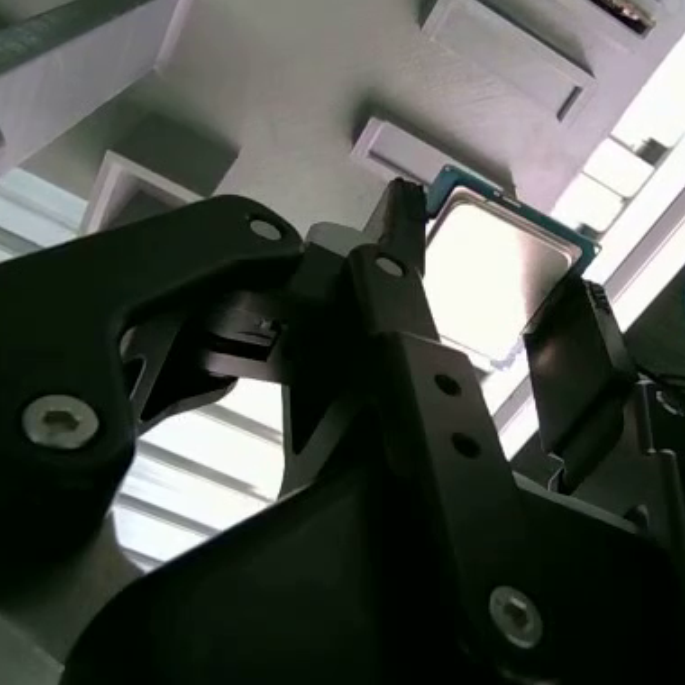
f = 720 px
The grey fixture block seen at (462, 24) is approximately 16 mm in width.
The grey fixture block seen at (462, 24) appears at a camera distance of 221 mm.
Seen from the camera, the grey holder block seen at (164, 164) lies at a depth of 227 mm.
The physical length of the grey fixture block seen at (462, 24) comes to roughly 57 mm.
